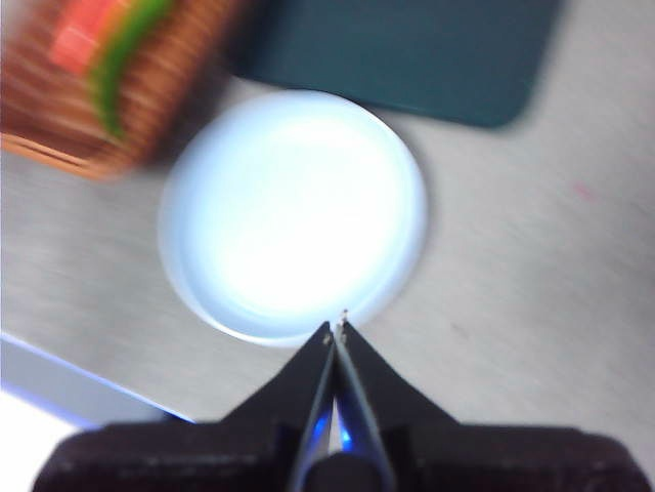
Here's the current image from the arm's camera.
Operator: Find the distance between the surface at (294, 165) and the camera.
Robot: Looks like 385 millimeters.
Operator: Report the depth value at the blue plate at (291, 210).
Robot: Estimated at 375 millimeters.
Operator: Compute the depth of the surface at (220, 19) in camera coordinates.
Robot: Its depth is about 392 millimeters.
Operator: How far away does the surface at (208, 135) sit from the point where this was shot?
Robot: It's about 410 millimeters away.
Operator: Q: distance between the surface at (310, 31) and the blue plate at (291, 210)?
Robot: Around 166 millimeters, point to point.
